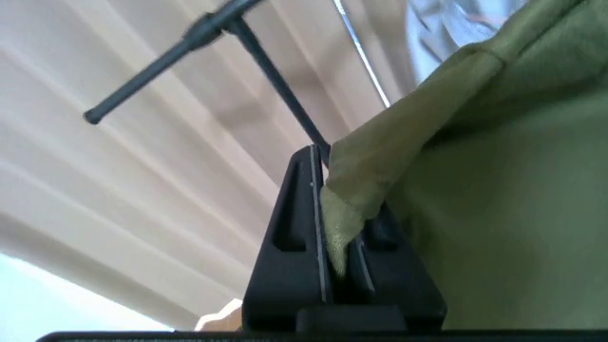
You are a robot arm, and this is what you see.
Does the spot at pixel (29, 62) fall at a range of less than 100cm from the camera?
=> yes
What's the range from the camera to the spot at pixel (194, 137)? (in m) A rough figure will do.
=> around 0.76m
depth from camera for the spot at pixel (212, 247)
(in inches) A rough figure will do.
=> around 43in
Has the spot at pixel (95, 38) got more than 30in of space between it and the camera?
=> no
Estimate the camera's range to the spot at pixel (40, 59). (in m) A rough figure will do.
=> around 0.62m
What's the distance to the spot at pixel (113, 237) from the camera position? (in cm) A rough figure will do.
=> around 100cm
